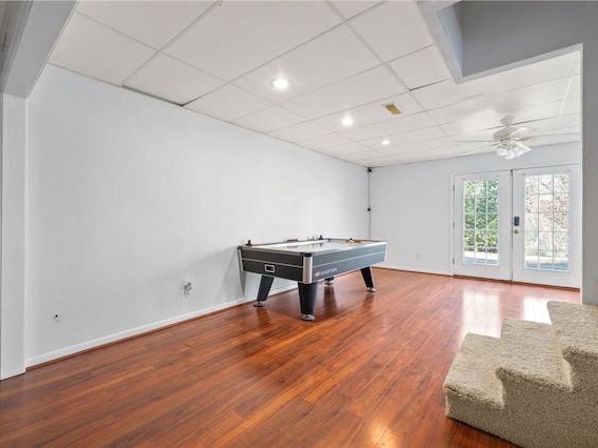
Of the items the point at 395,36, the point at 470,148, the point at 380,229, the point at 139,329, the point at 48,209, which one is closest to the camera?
the point at 395,36

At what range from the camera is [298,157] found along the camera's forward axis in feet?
15.9

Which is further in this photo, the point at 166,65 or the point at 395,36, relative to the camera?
the point at 166,65

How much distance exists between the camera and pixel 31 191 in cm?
227

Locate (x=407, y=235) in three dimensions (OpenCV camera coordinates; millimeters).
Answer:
(2430, 243, 6344)

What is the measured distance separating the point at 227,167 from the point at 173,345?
214cm

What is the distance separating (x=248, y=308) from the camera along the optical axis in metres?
3.69

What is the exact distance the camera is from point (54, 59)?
7.47 ft

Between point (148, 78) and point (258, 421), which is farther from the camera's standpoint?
point (148, 78)

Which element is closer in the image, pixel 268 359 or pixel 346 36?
pixel 346 36

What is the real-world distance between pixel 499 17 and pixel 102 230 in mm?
3878

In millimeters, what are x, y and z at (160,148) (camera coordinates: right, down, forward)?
(-1456, -795, 3067)

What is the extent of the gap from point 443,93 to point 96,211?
346cm

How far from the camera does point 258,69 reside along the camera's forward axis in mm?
2410

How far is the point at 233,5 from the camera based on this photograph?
1706mm

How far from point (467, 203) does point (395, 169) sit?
1.68m

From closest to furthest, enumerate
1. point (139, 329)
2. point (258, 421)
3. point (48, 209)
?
point (258, 421) → point (48, 209) → point (139, 329)

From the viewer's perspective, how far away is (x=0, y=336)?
2085mm

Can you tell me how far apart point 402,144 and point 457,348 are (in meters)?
3.33

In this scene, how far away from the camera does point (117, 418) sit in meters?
1.70

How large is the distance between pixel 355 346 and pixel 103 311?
7.54 ft

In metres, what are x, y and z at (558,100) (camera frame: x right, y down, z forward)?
(2.76, -1.32, 3.00)

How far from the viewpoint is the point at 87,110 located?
257 centimetres
